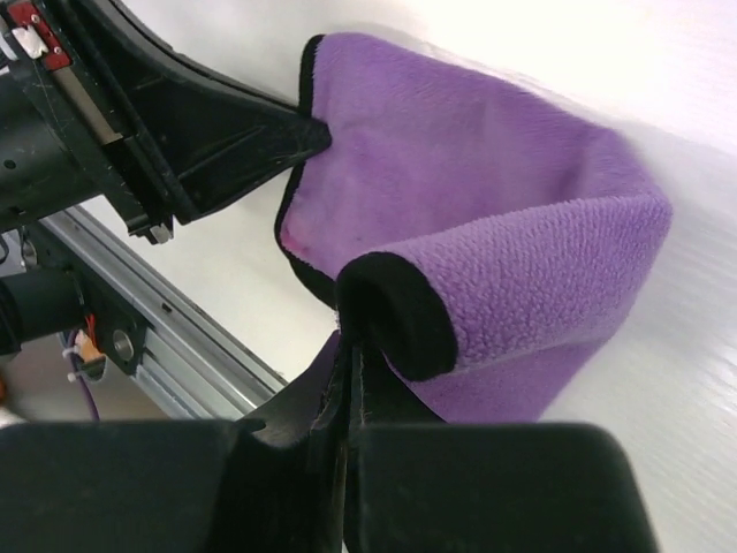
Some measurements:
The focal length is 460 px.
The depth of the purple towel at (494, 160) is 0.19 m.
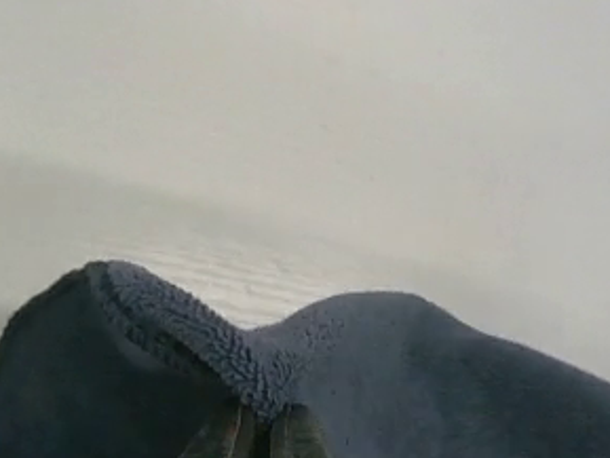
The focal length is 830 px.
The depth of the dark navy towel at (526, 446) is 0.20 m.
